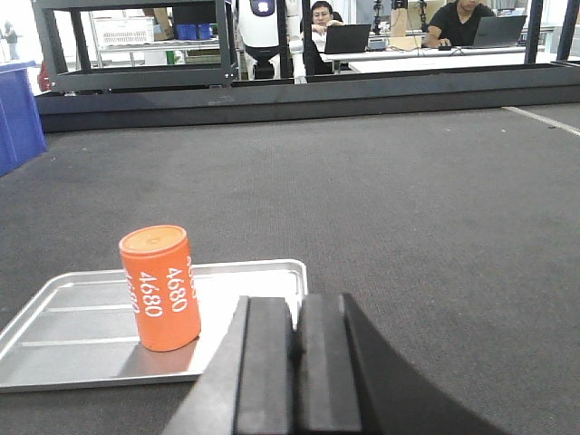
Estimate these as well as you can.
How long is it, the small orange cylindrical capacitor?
Approx. 8.9 centimetres.
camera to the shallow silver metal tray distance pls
Approx. 34.2 centimetres.
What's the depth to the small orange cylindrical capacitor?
Approx. 30.4 centimetres.
